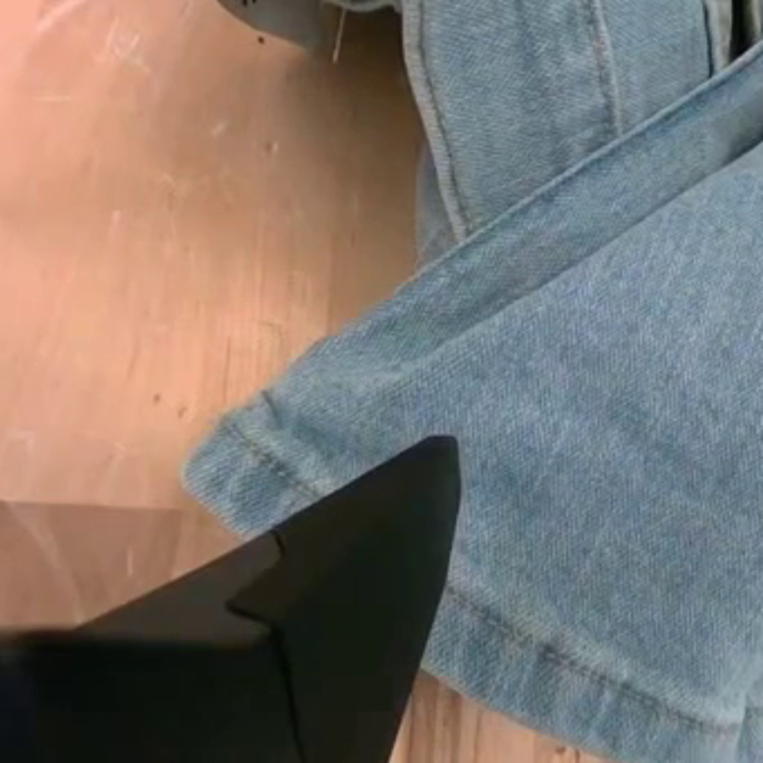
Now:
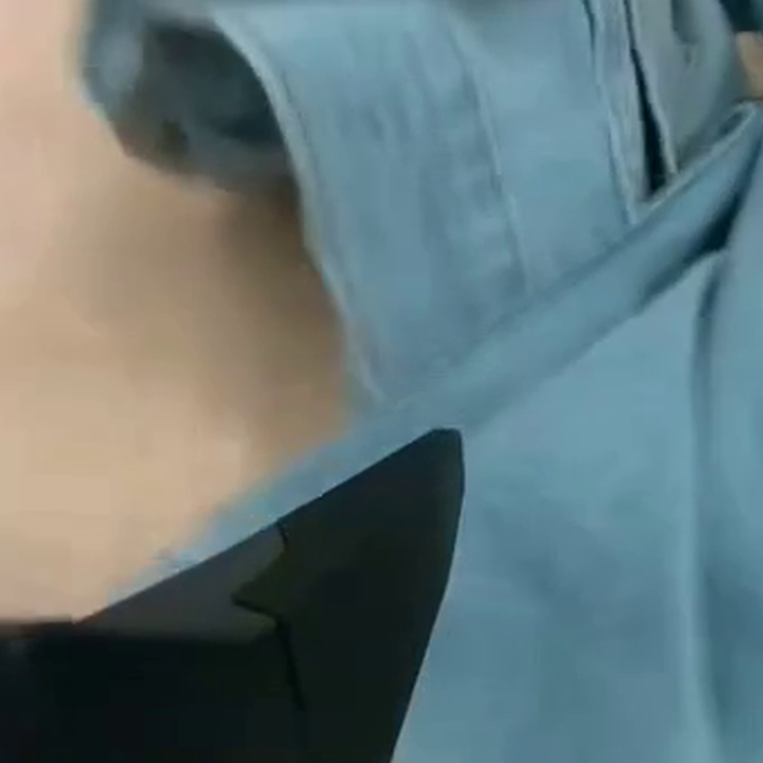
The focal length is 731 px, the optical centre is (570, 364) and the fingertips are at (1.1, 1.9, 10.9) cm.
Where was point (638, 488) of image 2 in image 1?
[729, 338]
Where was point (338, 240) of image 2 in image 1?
[433, 67]
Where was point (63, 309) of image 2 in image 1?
[143, 160]
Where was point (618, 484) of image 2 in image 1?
[707, 332]
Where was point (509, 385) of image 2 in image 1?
[590, 229]
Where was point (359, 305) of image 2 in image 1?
[447, 137]
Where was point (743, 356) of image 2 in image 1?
out of view
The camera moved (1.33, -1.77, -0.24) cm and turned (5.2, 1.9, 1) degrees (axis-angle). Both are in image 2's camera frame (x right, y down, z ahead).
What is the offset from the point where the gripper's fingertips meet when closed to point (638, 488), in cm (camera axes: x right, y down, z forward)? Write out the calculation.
Match in image 1: (729, 338)
Lens distortion: small
With the camera's turn undone = (729, 338) rotated by (-5.2, -1.9, -1) degrees = (704, 402)
Disparity in y = 402 − 488 = -86 px
Pixels from centre = 402 − 364 = 38 px
Depth = (focal length × move down − pixels from centre × move ahead) / disparity = (731 × (-1.77) − 38 × (-0.24)) / (-86) = (-1293.87 − (-9.12)) / (-86) = -1284.75 / (-86) = 14.9 cm
Right of the camera = (x − centre x) × depth / focal length = (638 − 570) × 14.9 / 731 = 1.4 cm
Down from the camera = (y − centre y) × depth / focal length = (488 − 364) × 14.9 / 731 = 2.5 cm
Offset = (right, down, depth) − fingertips = (1.4, 2.5, 14.9) − (1.1, 1.9, 10.9) = (0.3, 0.6, 4.0) cm
Is that point where the fingertips would close? no
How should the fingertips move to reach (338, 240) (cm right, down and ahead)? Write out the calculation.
Match in image 1: (433, 67)
Lens distortion: small
With the camera's turn undone = (433, 67) rotated by (-5.2, -1.9, -1) degrees = (408, 143)
Disparity in y = 143 − 240 = -97 px
Pixels from centre = 143 − 364 = -221 px
Depth = (focal length × move down − pixels from centre × move ahead) / disparity = (731 × (-1.77) − (-221) × (-0.24)) / (-97) = (-1293.87 − 53.04) / (-97) = -1346.91 / (-97) = 13.9 cm
Right of the camera = (x − centre x) × depth / focal length = (338 − 570) × 13.9 / 731 = -4.4 cm
Down from the camera = (y − centre y) × depth / focal length = (240 − 364) × 13.9 / 731 = -2.4 cm
Offset = (right, down, depth) − fingertips = (-4.4, -2.4, 13.9) − (1.1, 1.9, 10.9) = (-5.5, -4.3, 3.0) cm
Is that point where the fingertips would close? no
